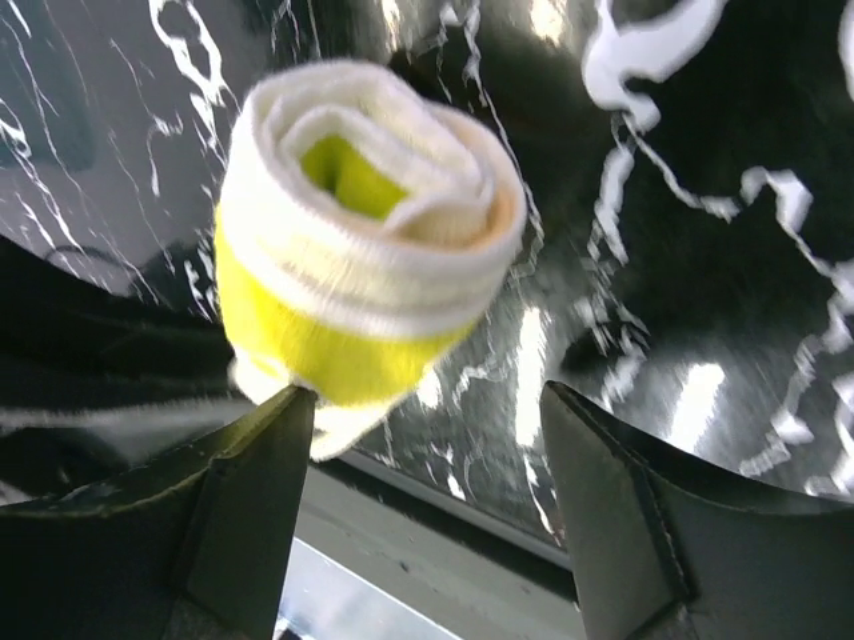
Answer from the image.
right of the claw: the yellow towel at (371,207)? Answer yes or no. No.
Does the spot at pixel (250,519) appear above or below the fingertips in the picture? Below.
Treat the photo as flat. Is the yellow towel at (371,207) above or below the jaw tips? Above.
